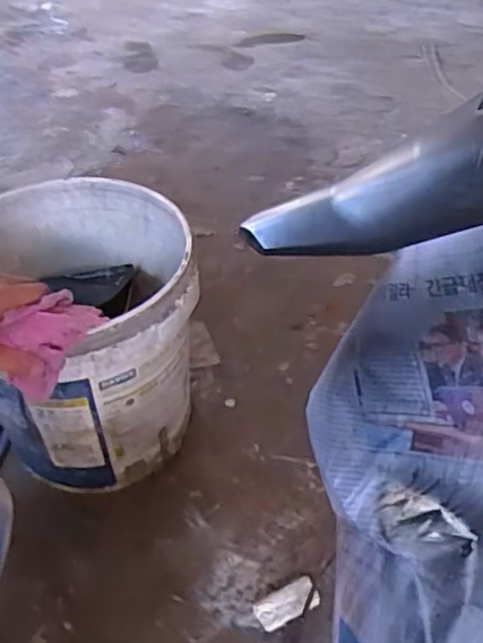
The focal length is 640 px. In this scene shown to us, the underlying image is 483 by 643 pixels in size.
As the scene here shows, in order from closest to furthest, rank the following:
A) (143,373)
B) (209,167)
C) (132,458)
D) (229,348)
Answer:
(143,373)
(132,458)
(229,348)
(209,167)

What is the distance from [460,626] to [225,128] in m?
1.562

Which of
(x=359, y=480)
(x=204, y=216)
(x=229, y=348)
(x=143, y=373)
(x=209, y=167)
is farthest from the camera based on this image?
(x=209, y=167)

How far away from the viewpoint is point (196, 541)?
86.1cm

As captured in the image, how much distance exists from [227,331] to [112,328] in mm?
488

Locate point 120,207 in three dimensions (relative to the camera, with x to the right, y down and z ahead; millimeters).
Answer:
(-170, -161, 887)

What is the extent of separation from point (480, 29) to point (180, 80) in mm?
1269

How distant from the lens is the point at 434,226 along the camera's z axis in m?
0.393

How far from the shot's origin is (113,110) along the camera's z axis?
5.896 ft

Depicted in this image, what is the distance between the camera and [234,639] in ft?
2.544

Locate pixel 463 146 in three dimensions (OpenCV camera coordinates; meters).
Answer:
(0.136, -0.108, 0.383)

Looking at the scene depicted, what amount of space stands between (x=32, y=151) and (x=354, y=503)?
1383mm

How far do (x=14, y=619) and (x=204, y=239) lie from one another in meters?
0.791

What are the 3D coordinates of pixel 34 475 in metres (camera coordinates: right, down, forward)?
(-0.290, 0.214, 0.921)

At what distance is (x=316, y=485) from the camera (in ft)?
3.015

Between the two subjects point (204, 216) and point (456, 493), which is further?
point (204, 216)

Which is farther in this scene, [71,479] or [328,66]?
[328,66]

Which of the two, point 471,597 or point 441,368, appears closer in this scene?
point 471,597

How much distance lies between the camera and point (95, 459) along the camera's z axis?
2.779 feet

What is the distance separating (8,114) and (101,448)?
4.343 feet

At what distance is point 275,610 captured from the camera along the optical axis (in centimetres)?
79.0

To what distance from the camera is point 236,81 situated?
196.2 centimetres

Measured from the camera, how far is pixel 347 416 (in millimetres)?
571
